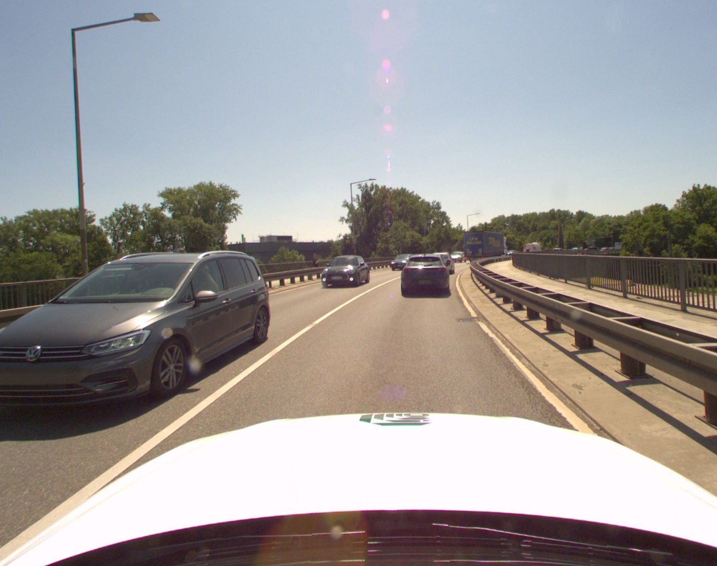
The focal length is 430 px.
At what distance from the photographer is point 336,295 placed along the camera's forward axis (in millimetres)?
15628

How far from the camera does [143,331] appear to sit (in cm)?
497

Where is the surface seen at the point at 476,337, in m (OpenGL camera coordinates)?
(2.07, -0.93, -7.37)

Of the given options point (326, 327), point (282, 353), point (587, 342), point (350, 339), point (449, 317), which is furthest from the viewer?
point (449, 317)

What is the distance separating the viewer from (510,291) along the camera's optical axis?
8964mm

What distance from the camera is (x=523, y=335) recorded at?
271 inches

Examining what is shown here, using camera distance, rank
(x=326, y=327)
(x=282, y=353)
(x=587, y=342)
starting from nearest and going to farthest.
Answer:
1. (x=587, y=342)
2. (x=282, y=353)
3. (x=326, y=327)

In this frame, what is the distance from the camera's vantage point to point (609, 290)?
37.0 ft

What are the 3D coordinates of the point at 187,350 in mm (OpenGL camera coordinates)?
(-2019, -774, -5315)

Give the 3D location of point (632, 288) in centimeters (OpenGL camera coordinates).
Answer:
(644, -15, -960)

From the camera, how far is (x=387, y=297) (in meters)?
14.6

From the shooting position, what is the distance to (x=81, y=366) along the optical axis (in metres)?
4.77

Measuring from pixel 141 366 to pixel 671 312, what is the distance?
28.0 feet

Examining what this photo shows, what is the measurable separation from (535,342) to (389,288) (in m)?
11.9

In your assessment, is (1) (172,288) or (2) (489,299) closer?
(1) (172,288)

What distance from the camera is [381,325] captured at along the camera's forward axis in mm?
8935

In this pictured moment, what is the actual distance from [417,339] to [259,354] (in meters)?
2.67

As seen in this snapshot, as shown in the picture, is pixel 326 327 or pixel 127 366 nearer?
pixel 127 366

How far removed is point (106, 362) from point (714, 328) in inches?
320

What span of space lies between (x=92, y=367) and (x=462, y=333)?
18.3 feet

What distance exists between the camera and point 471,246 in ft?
171

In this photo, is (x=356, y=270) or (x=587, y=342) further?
(x=356, y=270)

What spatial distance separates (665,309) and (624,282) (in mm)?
2220
